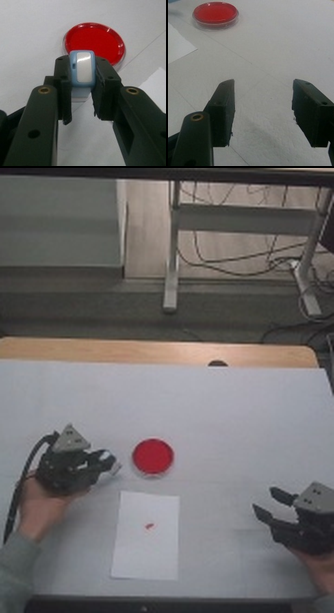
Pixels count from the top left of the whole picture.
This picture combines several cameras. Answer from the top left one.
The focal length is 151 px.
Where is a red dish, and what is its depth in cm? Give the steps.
Position in the image: (94, 42)
Endpoints: (66, 33), (124, 49)
Span in the image = √((124 − 66)² + (49 − 33)²) = 60 px
Physical span ≈ 7.5 cm
Distance from the camera = focal length × physical span / span in the image = 151 × 7.5 / 60 = 18.9 cm
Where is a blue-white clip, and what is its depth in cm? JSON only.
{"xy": [82, 68], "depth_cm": 10.1}
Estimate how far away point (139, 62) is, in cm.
19.6
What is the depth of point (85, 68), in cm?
10.1
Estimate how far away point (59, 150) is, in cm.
13.3
